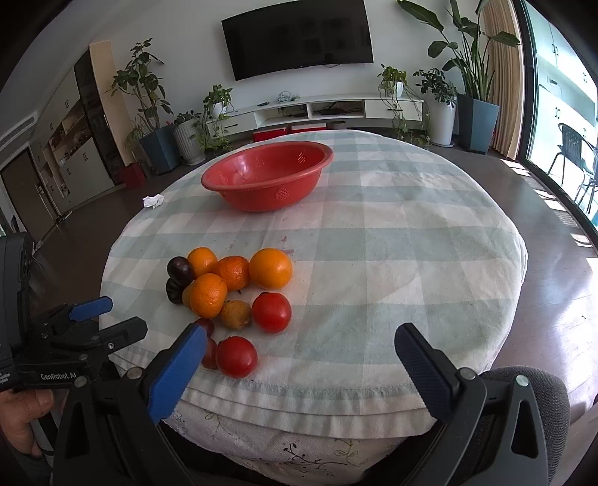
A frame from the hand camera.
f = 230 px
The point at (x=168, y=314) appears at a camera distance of 8in.
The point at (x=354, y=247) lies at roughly 9in from the camera.
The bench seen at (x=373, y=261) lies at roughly 9in from the camera.
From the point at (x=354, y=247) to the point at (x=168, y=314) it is 8in.
